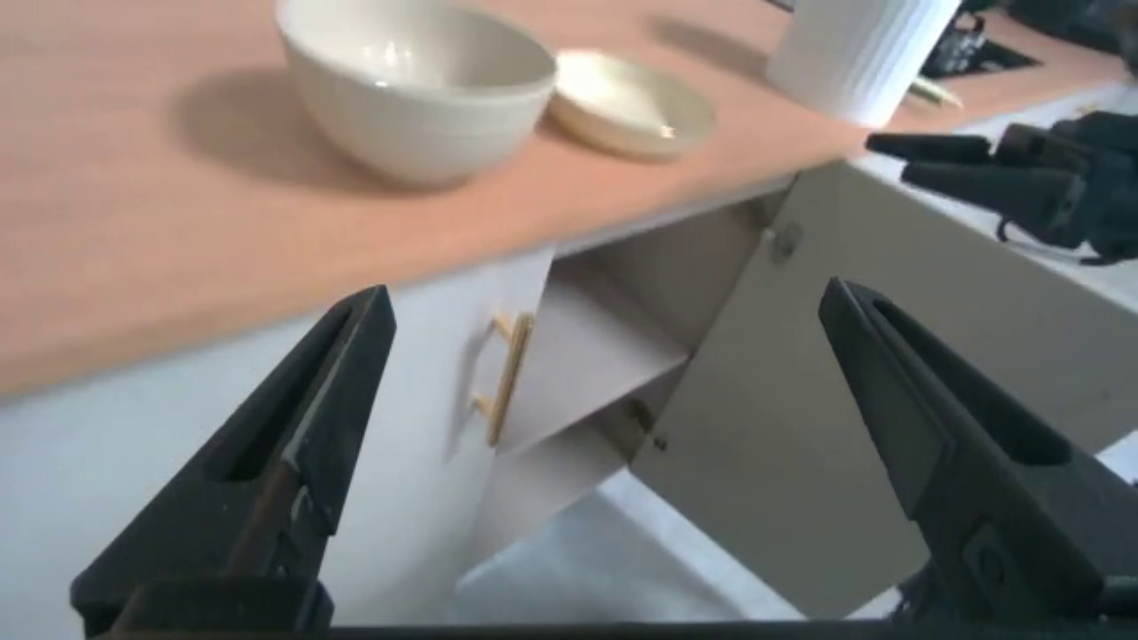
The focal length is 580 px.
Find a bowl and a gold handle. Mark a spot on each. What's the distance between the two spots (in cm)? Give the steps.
Bowl: pixel (409, 118), depth ~ 27.2 cm
Gold handle: pixel (516, 331), depth ~ 40.6 cm
Gap across the image ~ 10.8 cm
Depth gap = 40.6 - 27.2 = 13.4 cm
Straight-line distance = sqrt(gap across the image**2 + depth gap**2) = sqrt(10.8**2 + 13.4**2) = 17.2 cm
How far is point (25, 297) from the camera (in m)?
0.21
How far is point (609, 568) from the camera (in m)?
1.04
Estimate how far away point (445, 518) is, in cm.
61.8
